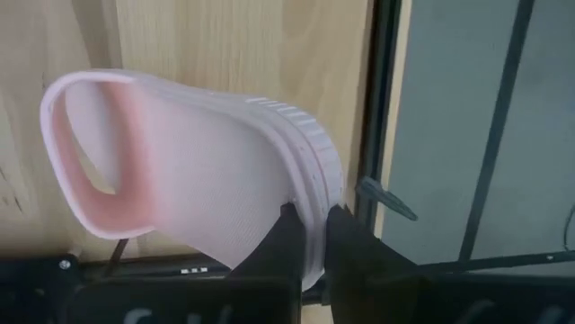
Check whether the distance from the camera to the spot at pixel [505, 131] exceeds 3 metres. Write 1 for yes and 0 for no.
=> 0
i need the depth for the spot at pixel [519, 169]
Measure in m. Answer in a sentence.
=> The camera sees the spot at pixel [519, 169] at a depth of 1.36 metres.
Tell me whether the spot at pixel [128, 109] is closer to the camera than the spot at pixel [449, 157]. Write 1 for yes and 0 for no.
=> 1
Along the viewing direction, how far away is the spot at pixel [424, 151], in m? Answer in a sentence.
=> Judging by eye, the spot at pixel [424, 151] is 1.23 metres from the camera.
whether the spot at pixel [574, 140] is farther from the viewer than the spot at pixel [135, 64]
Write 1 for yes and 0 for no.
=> 1
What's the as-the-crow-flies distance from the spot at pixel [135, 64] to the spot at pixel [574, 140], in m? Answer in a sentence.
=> In the real scene, the spot at pixel [135, 64] and the spot at pixel [574, 140] are separated by 1.85 metres, point to point.
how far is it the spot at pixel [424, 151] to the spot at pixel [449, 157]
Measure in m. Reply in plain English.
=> Straight-line distance, the spot at pixel [424, 151] to the spot at pixel [449, 157]: 0.13 metres.
